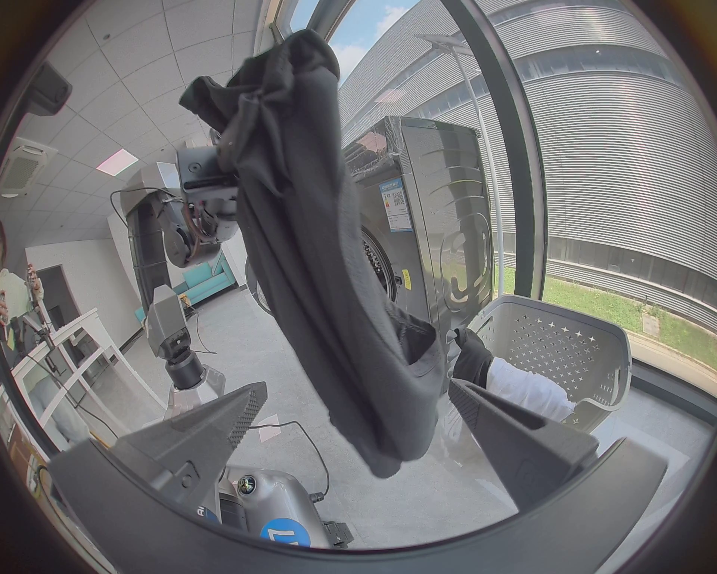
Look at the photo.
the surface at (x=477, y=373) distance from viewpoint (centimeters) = 33
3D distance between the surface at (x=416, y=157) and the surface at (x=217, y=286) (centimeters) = 490
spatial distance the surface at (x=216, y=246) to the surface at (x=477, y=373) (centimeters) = 50
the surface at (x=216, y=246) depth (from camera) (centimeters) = 23
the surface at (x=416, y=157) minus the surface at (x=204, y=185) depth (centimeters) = 22
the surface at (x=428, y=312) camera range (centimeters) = 48
